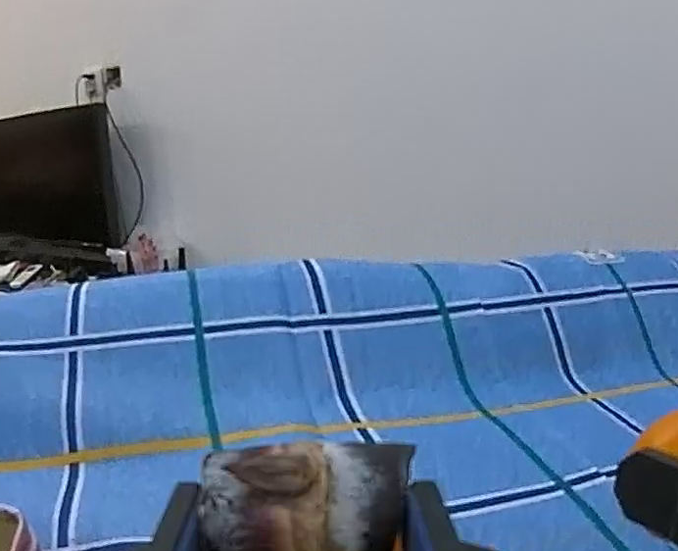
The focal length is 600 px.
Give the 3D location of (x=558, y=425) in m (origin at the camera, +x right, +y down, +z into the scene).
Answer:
(0.127, 0.083, 0.320)

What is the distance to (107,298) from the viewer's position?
36.4cm

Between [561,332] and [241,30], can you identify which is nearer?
[561,332]

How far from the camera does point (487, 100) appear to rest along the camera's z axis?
1293 millimetres

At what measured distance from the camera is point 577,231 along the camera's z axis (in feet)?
4.191

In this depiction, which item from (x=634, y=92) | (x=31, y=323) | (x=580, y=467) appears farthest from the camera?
(x=634, y=92)

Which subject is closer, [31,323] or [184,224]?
[31,323]

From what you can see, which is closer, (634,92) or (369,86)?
(634,92)

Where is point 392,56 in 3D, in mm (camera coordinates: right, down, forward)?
(130, -523, 1357)

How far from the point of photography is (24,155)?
1770mm

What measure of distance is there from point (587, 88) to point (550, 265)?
0.945 metres

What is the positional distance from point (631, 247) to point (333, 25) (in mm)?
872

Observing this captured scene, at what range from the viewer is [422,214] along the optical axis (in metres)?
1.426

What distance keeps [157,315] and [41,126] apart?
1.658 meters

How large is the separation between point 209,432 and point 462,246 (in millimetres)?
1167

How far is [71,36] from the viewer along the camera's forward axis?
5.752 ft

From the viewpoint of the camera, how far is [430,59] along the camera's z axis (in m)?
1.321

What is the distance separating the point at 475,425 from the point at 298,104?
129.2 cm

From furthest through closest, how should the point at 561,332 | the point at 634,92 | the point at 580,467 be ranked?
the point at 634,92, the point at 561,332, the point at 580,467

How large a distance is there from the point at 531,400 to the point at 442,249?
1095mm

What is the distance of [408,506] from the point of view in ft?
0.357

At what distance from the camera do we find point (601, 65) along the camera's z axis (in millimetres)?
1160

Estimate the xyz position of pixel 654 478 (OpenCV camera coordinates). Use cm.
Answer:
(7.5, 4.5, 12.0)
